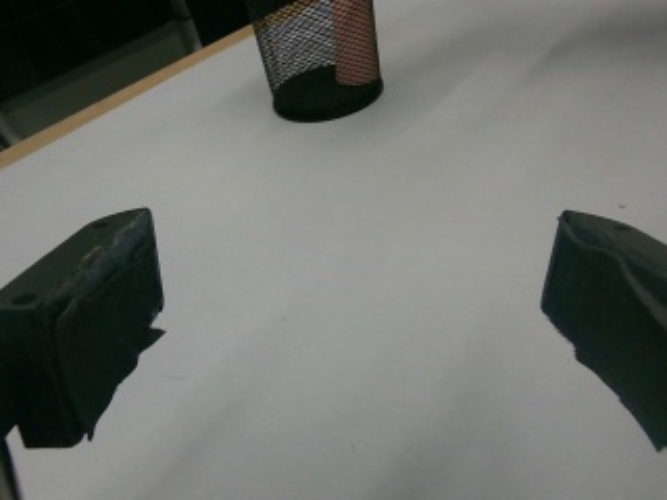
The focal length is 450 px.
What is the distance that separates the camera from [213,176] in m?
0.287

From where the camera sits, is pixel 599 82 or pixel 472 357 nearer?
pixel 472 357

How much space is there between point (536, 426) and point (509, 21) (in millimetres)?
366

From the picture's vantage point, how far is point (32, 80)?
1504 mm

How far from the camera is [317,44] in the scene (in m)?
0.296

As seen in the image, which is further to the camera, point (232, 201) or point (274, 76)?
point (274, 76)

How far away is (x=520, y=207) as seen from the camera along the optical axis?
8.62 inches

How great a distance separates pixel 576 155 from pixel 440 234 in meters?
0.093

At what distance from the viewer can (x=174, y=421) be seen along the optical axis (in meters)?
0.164

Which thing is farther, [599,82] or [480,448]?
[599,82]

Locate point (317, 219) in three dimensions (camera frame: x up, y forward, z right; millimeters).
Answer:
(16, 238, -8)

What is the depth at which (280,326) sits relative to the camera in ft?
0.622

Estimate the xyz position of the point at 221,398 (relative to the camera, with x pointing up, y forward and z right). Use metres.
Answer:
(-0.056, 0.168, -0.042)

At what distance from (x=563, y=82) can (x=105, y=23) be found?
179.1cm

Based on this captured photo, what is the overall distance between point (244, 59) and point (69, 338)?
42.4 cm

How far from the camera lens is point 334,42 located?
0.983 feet

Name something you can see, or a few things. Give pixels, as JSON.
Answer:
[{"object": "mesh cup", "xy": [317, 53]}]

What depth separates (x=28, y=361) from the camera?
66mm
